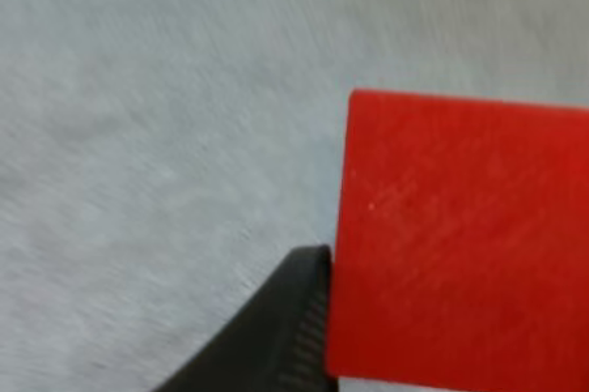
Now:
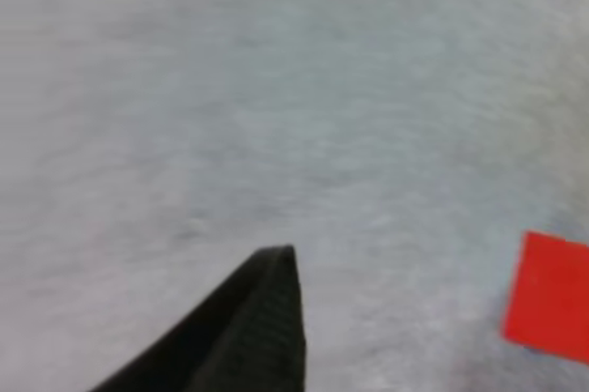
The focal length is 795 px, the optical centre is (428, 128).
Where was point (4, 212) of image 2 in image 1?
out of view
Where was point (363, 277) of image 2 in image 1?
[159, 246]
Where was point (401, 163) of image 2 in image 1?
[188, 94]
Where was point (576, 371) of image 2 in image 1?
hidden
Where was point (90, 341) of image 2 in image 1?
out of view
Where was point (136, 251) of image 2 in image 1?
out of view
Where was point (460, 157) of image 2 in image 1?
[264, 78]
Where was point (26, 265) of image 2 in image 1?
out of view
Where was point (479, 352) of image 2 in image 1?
hidden
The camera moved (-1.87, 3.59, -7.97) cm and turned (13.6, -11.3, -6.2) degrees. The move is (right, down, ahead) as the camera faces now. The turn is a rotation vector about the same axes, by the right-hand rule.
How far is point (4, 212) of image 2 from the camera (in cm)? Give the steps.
Same point in image 1: out of view, so can't triangulate
Depth: about 40.6 cm
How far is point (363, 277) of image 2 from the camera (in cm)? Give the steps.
Same point in image 1: (159, 246)
Lens distortion: small
Corrected for the turn = (159, 246) rotated by (-13.6, 11.3, 6.2) degrees = (293, 416)
Disparity in y = 416 - 277 = 139 px
Pixels from centre = 416 - 128 = 288 px
Depth = (focal length * move down - pixels from centre * move ahead) / disparity = (795 * 3.59 - 288 * (-7.97)) / 139 = (2854.05 - (-2295.36)) / 139 = 5149.41 / 139 = 37.0 cm
